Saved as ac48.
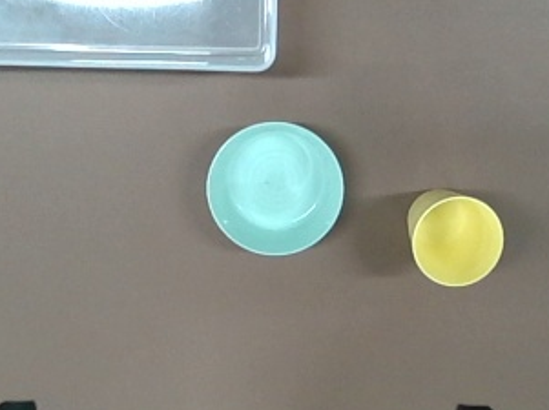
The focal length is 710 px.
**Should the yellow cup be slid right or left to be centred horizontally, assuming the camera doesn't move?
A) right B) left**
B

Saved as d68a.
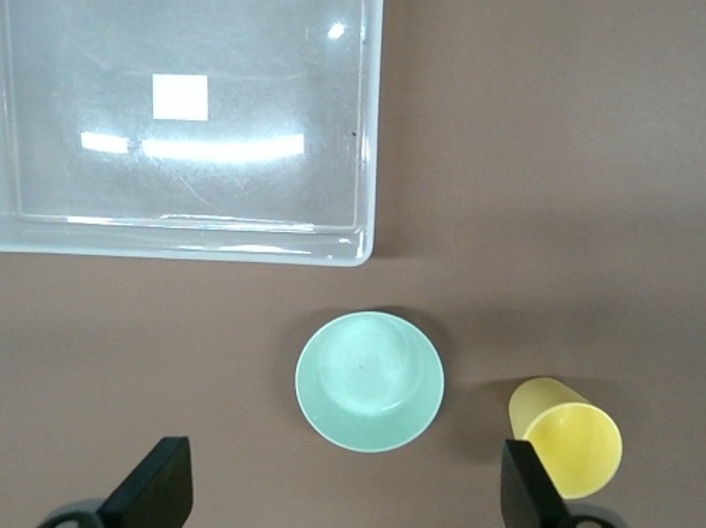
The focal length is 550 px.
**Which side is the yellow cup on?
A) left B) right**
B

